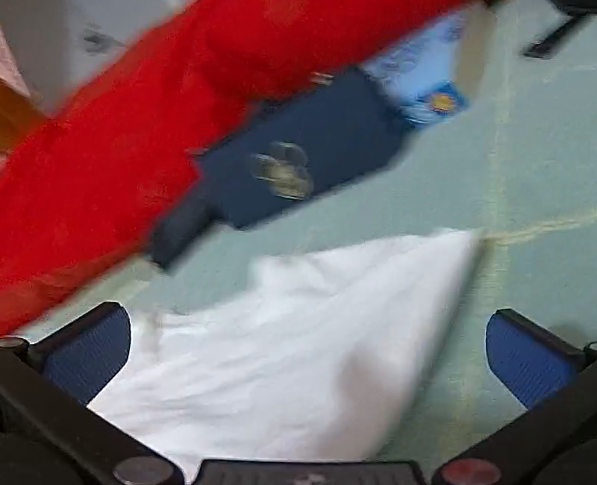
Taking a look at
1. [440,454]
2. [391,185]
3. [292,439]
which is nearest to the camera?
[440,454]

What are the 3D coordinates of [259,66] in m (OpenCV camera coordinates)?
(-0.043, -0.188, 0.576)

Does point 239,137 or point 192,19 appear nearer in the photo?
point 239,137

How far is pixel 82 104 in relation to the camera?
2.926ft

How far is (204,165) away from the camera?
0.489m

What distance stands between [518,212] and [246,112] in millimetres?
413

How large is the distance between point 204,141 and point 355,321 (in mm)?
424

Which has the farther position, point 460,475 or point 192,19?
point 192,19

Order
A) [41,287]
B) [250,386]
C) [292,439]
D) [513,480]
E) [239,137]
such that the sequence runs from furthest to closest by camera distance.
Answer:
[41,287] → [239,137] → [250,386] → [292,439] → [513,480]

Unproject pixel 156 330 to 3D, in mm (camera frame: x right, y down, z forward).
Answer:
(-112, 71, 428)

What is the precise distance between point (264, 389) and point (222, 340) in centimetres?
8.2

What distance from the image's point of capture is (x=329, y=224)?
1.278ft

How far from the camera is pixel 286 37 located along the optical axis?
0.548 m

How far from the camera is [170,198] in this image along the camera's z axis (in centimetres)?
64.6

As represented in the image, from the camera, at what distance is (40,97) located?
1877mm

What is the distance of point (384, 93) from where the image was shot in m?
0.384

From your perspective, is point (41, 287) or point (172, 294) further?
point (41, 287)

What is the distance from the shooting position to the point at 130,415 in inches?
13.18

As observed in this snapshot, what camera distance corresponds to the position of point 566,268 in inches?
7.82

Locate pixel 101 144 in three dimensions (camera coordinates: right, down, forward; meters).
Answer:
(-0.289, -0.139, 0.772)

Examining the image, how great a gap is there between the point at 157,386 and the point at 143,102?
19.78 inches

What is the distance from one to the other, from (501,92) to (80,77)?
2.048 meters

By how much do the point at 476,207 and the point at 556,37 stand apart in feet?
0.592
